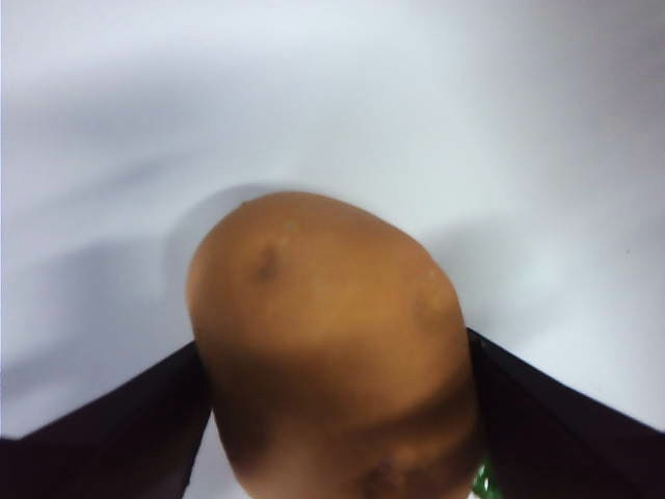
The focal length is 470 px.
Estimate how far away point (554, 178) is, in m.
0.162
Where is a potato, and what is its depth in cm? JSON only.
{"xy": [328, 322], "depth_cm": 10.1}
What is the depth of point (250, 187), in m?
0.161
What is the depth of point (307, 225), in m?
0.115
